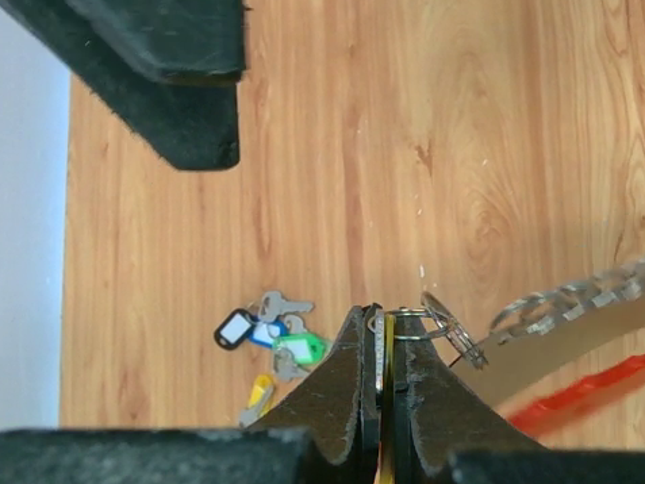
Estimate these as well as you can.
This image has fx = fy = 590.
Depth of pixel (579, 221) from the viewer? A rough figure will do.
approx. 30 centimetres
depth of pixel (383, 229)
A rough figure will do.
approx. 40 centimetres
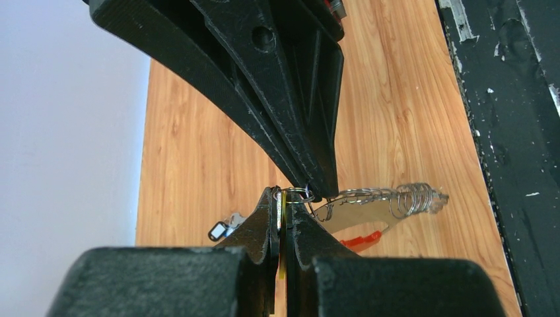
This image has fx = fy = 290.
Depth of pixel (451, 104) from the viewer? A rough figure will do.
approx. 30 centimetres
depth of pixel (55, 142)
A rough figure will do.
approx. 62 centimetres
